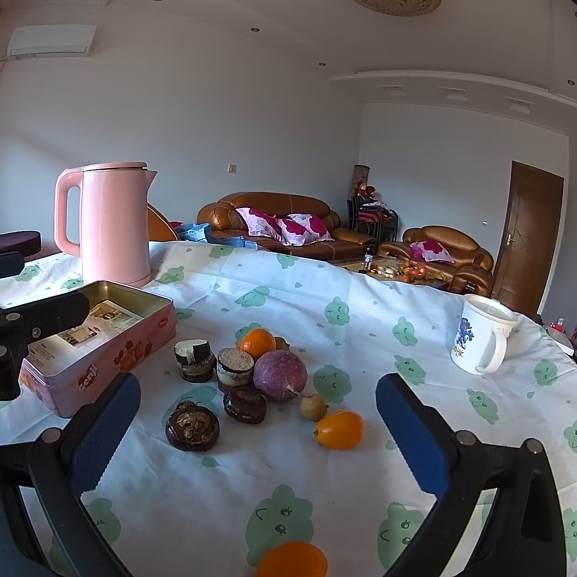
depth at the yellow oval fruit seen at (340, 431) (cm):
20.4
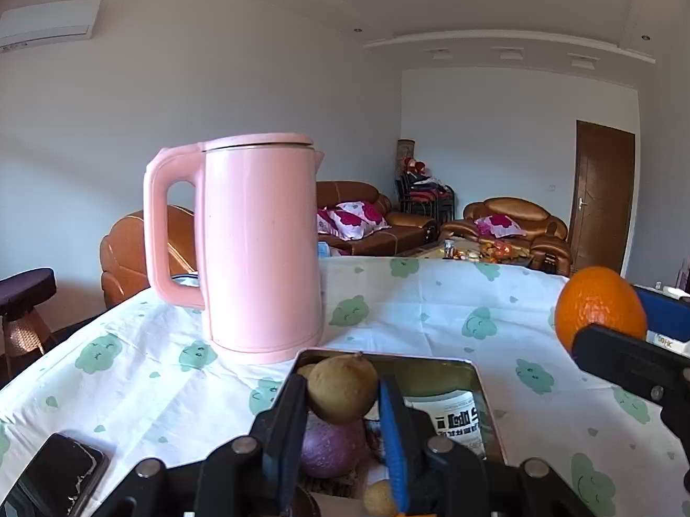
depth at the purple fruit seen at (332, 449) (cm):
17.4
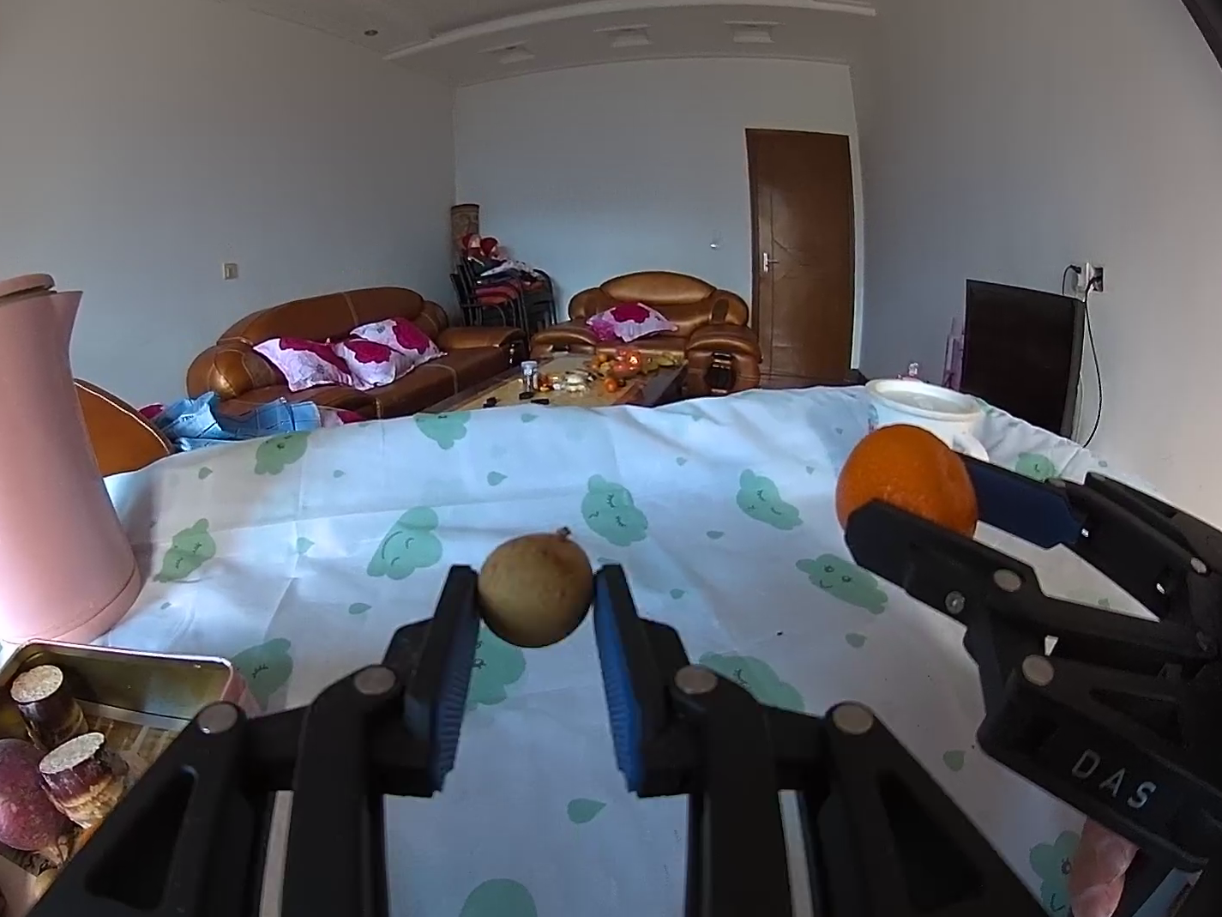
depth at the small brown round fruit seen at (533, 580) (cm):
10.6
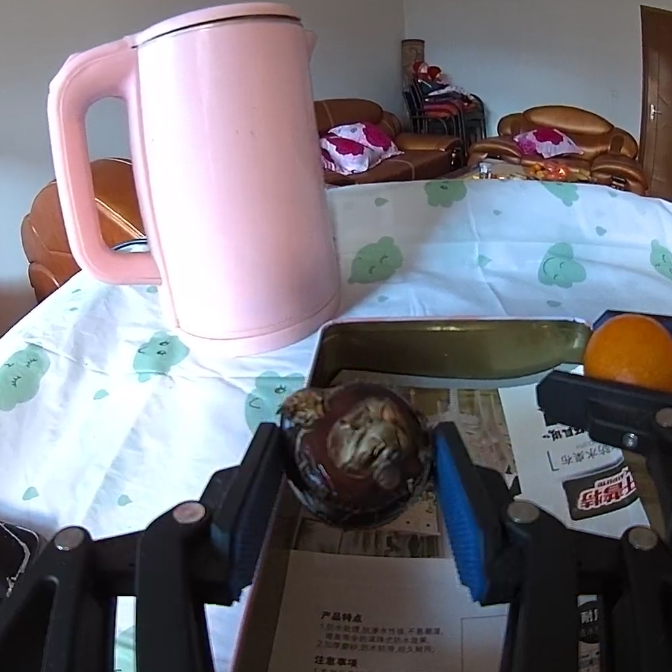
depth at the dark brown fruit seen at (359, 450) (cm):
10.0
